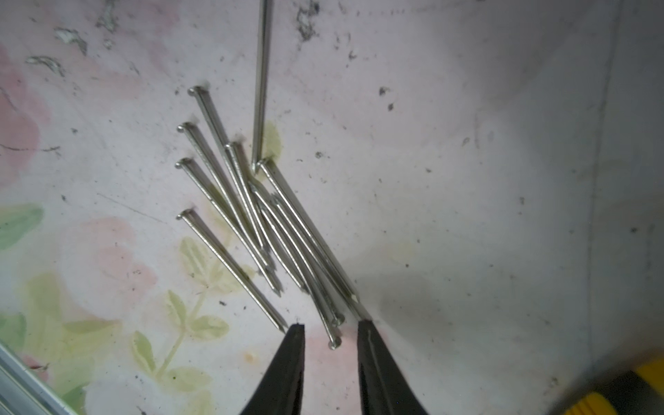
If the end effector travels 60 millimetres straight along where it's pointed, does it stop short of the nails at (255, 221)? Write 1 for yes and 0 for no. 0
Which way should I jog the tool to line it up with the nails at (255, 221), left or right? left
What is the up/down distance the TCP must travel in the tool frame to align with the nails at (255, 221)? [millimetres] No need to be exact. Digits only. Use signs: + is up. 32
